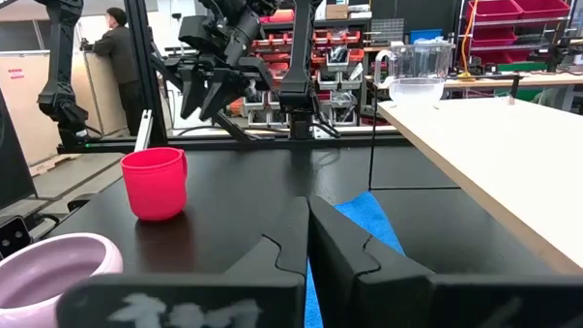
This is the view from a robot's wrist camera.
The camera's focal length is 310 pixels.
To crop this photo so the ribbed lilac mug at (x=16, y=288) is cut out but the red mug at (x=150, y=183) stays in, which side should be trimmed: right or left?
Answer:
left
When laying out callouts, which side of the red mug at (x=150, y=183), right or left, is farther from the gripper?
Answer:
left
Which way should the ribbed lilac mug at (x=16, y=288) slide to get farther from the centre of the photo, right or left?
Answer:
left
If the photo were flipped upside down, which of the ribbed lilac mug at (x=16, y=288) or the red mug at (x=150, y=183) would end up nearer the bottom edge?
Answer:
the red mug
